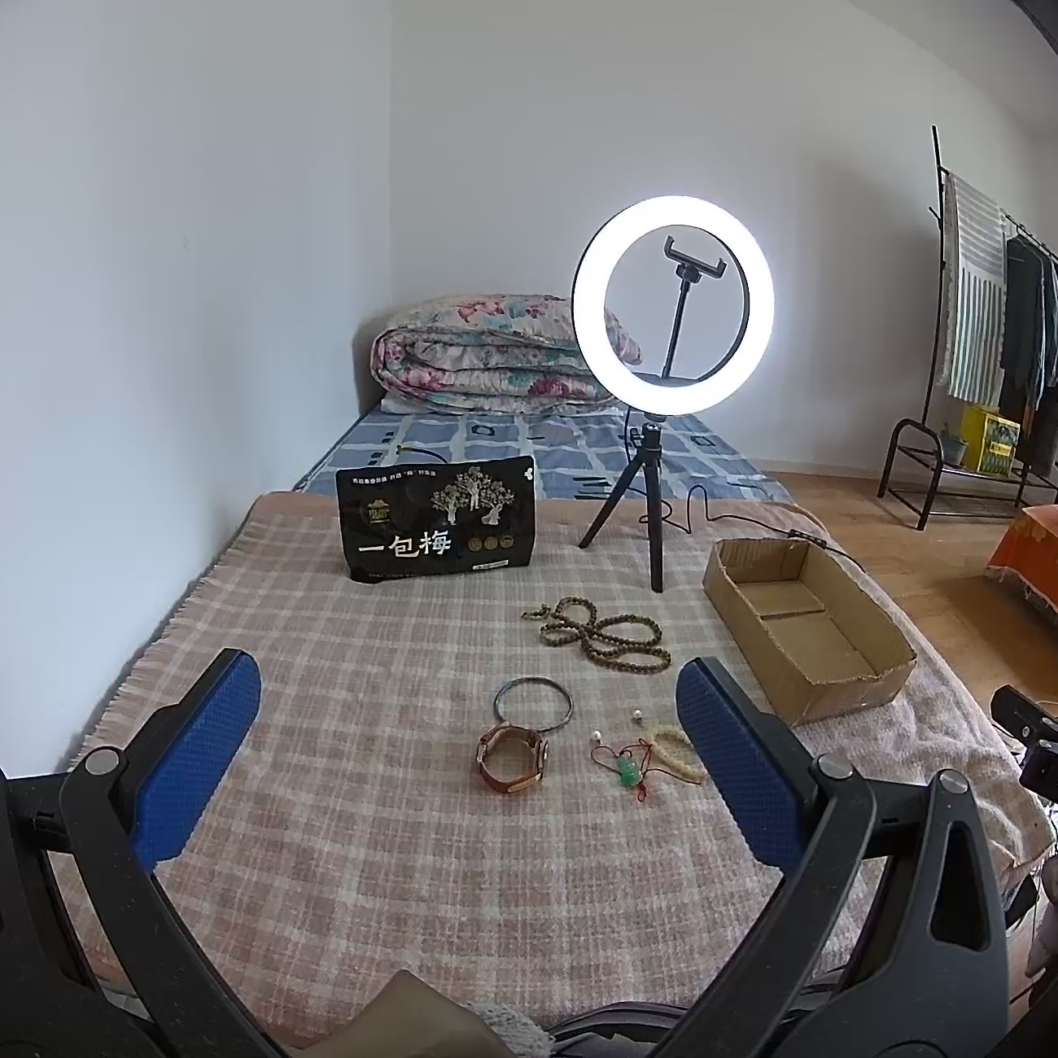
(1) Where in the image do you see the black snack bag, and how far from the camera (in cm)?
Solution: (x=439, y=526), 60.5cm
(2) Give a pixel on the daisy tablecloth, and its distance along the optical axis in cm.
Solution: I don't see any daisy tablecloth in this image.
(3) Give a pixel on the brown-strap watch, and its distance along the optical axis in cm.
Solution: (x=512, y=758), 37.6cm
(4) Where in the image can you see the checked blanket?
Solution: (x=341, y=652)
